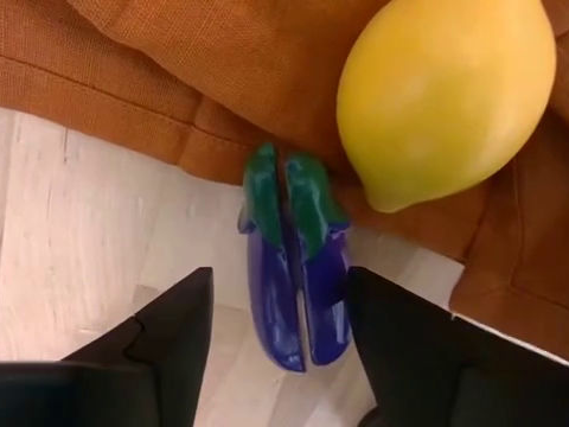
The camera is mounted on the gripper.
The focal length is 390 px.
(1) Which one is deeper in the image, pixel column 395, row 256 or pixel column 305, row 107?
Solution: pixel column 395, row 256
(2) Tell me how far into the scene pixel column 186, row 278 sits, measured from the camera. Report lengths in centimetres. No need to be exact.
Solution: 9
(3) Could you estimate how far pixel column 173, row 141 is from the camera? Report lengths in centimetres. No need to be exact.
Solution: 11
(4) How far is pixel column 7, row 90 from where the picture was taken? Report lengths in centimetres. No need to be exact.
Solution: 10
(5) What's the camera depth reading for pixel column 311, row 122? Report lengths in centimetres. No need to be exact.
Solution: 11
